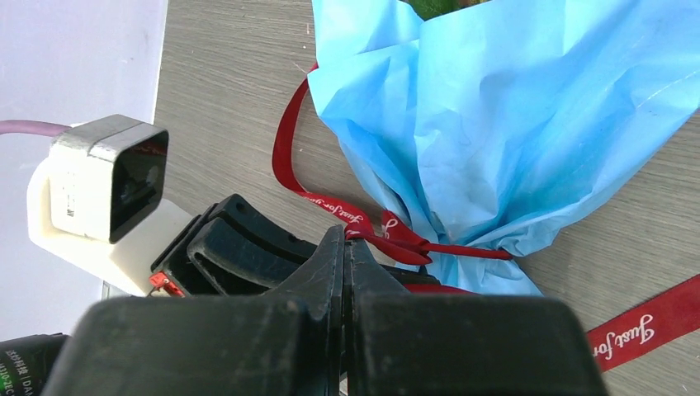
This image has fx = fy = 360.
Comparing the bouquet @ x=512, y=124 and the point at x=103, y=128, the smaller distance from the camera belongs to the point at x=103, y=128.
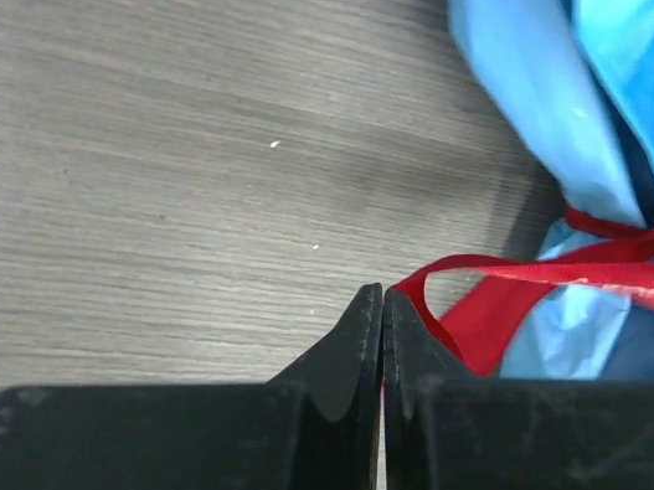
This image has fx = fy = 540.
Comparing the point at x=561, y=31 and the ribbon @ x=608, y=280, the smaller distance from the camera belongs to the point at x=561, y=31.
